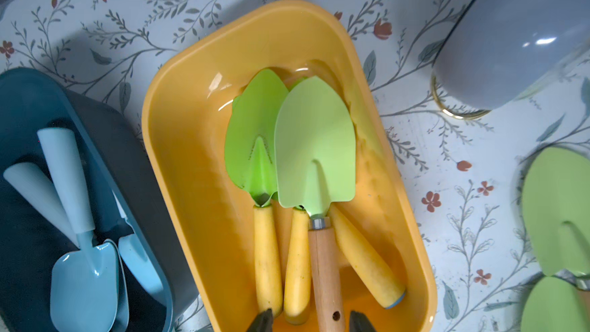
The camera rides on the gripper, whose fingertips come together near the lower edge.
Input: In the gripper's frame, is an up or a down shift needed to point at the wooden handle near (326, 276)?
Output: Down.
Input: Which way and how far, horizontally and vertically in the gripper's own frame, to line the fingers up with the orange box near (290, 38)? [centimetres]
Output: Left 1.9 cm, then up 11.2 cm.
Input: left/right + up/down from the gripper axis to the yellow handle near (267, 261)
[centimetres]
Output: Left 4.1 cm, then down 4.8 cm.
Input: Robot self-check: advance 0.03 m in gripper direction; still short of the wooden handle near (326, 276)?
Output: Yes.
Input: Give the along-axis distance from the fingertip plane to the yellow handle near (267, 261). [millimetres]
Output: About 91 mm.
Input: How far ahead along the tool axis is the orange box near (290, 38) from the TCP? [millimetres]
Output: About 142 mm.
